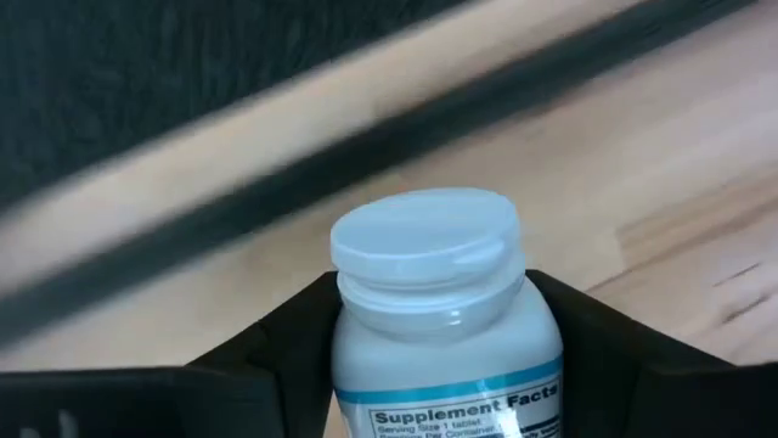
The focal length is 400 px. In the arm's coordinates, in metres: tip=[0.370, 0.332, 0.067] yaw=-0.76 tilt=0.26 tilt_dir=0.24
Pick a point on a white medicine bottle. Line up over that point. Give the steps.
White medicine bottle: pixel (446, 346)
Going straight down, the gripper lands at: (429, 292)
Error right in the image ≈ -0.005 m, ignoring height (the point only appears right of the landing spot because of the viewpoint)
Error up in the image ≈ 0.001 m
Image right, in the arm's axes = (cos(yaw), sin(yaw)) = (cos(-0.76), sin(-0.76)) = (0.725, -0.689)
Image up, in the arm's axes = (-sin(yaw), cos(yaw)) = (0.689, 0.725)
Move = error right × image right + error up × image up = -0.005 × (0.725, -0.689) + 0.001 × (0.689, 0.725) = (-0.003, 0.004) m
Goal = tip + move = (0.370, 0.332) + (-0.003, 0.004) = (0.367, 0.336) m
Distance to move = √((-0.003)² + 0.004²) = 0.005 m
Lined up before moving (within 0.02 m)? 0.005 < 0.02, so yes
